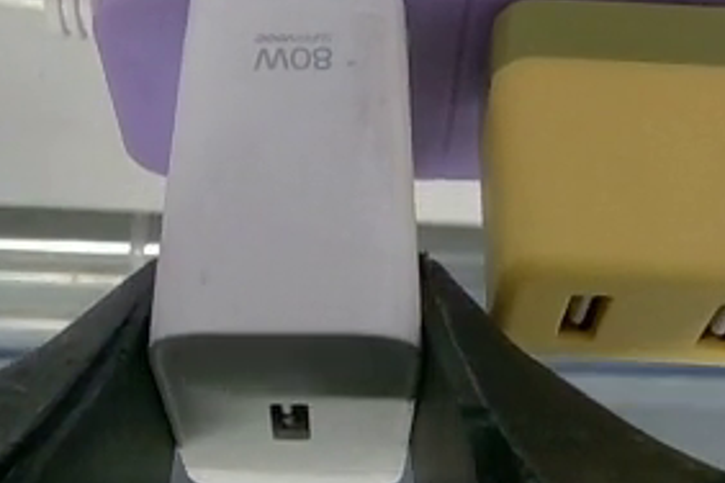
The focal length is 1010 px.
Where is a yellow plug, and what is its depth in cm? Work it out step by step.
Position in the image: (654, 199)
Opposite edges: (659, 6), (659, 360)
Size in pixels = 360 − 6 = 354 px
Physical size ≈ 5.0 cm
Distance from the camera = focal length × physical size / size in pixels = 1010 × 5.0 / 354 = 14.3 cm
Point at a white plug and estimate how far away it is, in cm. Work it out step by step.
Position in the image: (289, 309)
Opposite edges: (163, 232), (415, 232)
Size in pixels = 415 − 163 = 252 px
Physical size ≈ 3.0 cm
Distance from the camera = focal length × physical size / size in pixels = 1010 × 3.0 / 252 = 12.0 cm
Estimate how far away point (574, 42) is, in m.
0.143
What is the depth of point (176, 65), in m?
0.154
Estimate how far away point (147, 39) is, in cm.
15.1
